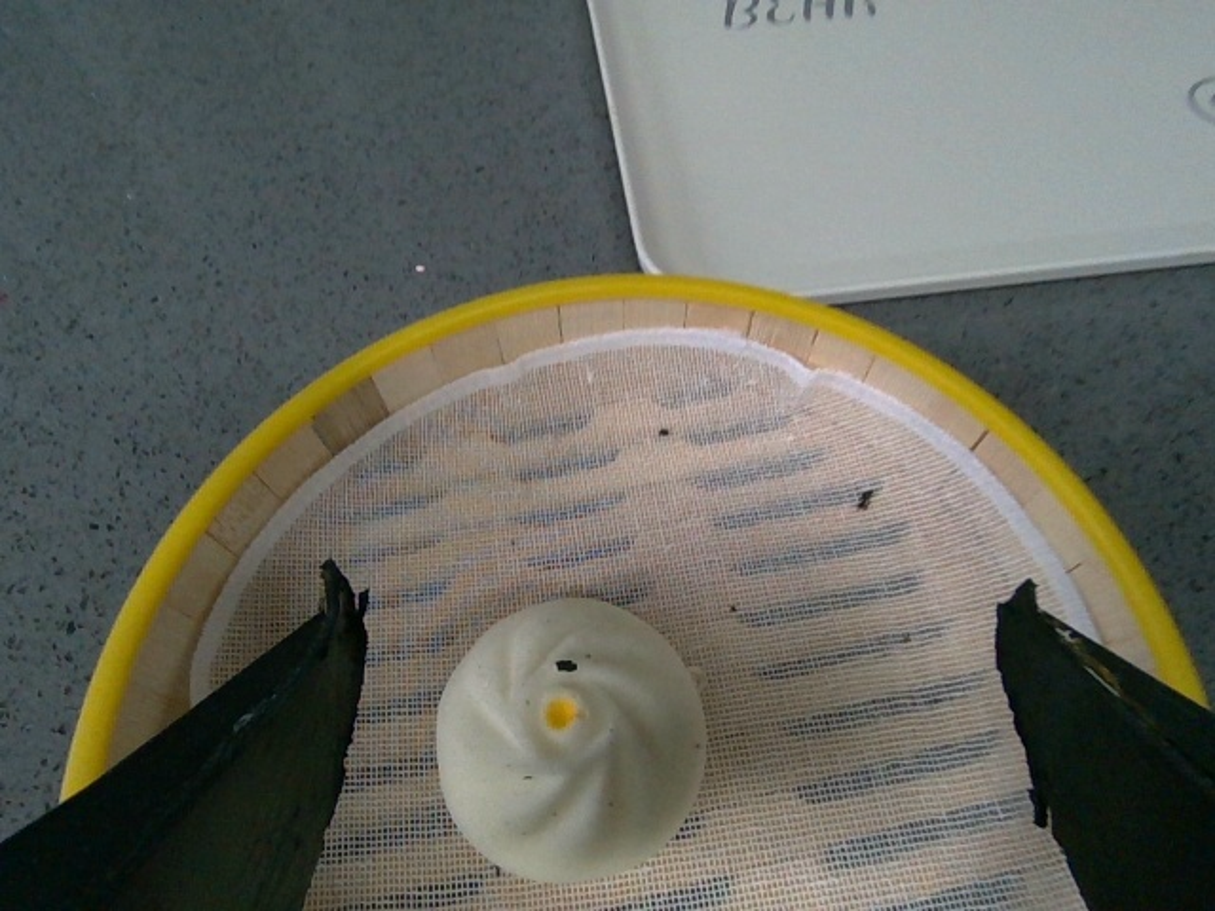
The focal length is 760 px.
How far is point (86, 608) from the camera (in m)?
0.222
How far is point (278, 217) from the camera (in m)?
0.302
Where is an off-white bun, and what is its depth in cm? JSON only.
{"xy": [572, 767], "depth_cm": 14.3}
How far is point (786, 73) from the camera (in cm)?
34.5
